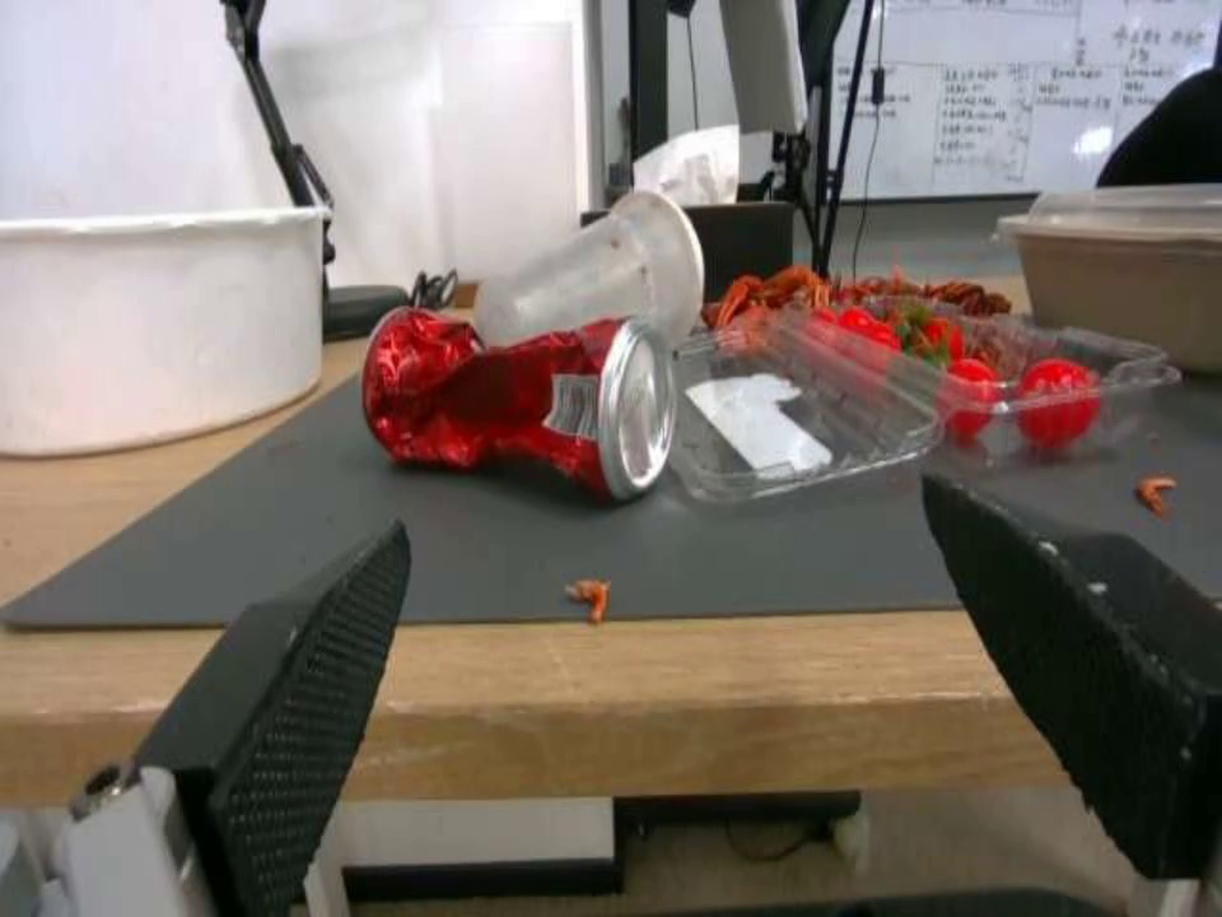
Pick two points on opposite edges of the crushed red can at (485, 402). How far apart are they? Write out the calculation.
Actual size ≈ 13.9 cm
Endpoints: (363, 397), (675, 410)
Size in pixels = √((675 − 363)² + (410 − 397)²) = 312 px
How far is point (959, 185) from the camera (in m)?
2.355
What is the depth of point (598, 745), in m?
0.151
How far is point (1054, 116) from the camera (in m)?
2.286
